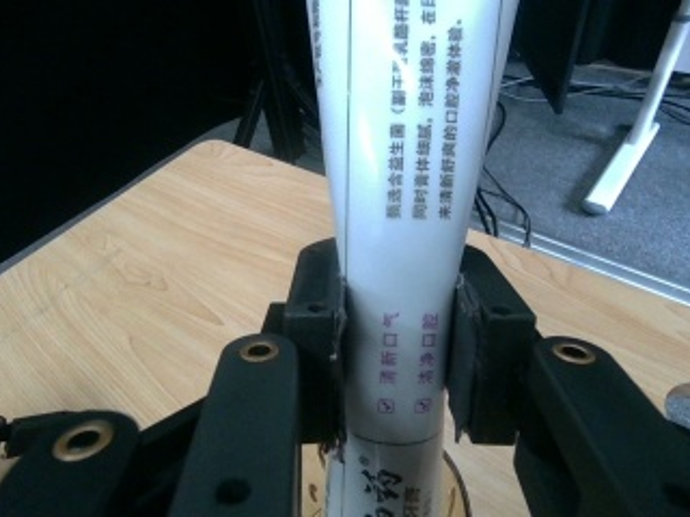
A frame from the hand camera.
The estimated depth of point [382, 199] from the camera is 3 inches.
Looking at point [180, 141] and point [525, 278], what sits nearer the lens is point [525, 278].
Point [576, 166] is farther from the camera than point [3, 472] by 44 inches.
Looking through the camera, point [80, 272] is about 17 inches away.
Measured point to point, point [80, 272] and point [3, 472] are 7 inches apart.
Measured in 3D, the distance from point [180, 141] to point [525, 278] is 44 inches.
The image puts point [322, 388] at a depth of 3 inches.
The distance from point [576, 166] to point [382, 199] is 61 inches.
